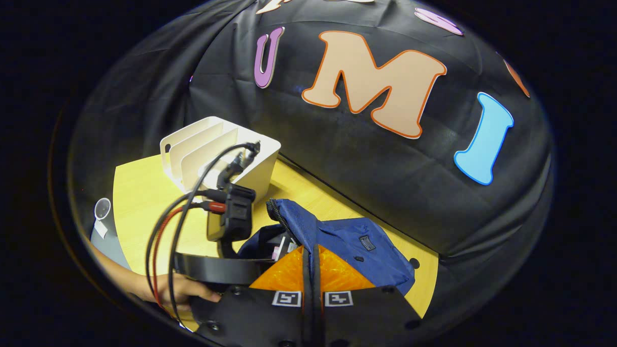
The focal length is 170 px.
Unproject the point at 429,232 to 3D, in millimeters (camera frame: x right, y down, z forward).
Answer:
(447, 245, 435)

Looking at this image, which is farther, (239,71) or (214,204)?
(239,71)

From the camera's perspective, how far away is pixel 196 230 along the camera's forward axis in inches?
11.65

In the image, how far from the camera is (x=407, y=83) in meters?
0.29

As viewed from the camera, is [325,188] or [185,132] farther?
[325,188]

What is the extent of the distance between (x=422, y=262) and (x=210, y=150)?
857 millimetres

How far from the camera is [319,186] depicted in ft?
2.16

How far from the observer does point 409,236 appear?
0.50m

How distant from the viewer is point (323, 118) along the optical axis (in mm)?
486

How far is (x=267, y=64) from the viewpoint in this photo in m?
0.44

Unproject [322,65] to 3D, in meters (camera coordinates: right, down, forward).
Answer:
(0.038, -0.361, 0.370)

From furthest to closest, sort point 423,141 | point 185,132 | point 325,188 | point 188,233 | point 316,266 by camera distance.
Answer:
point 325,188
point 185,132
point 423,141
point 188,233
point 316,266

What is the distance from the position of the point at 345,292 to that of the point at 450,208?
530 millimetres

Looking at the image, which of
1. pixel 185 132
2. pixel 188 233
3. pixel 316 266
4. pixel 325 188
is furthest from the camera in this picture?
pixel 325 188

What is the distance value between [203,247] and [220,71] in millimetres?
786

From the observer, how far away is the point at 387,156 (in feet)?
1.43

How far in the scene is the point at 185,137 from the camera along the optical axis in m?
0.45

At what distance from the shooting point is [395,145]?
40.2 cm

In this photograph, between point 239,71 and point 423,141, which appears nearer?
point 423,141

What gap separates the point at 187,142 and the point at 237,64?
0.44m

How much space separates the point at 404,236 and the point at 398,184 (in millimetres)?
262

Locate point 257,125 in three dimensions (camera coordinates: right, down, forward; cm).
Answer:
(-22.4, -24.1, 65.6)

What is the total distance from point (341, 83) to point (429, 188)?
0.44 meters
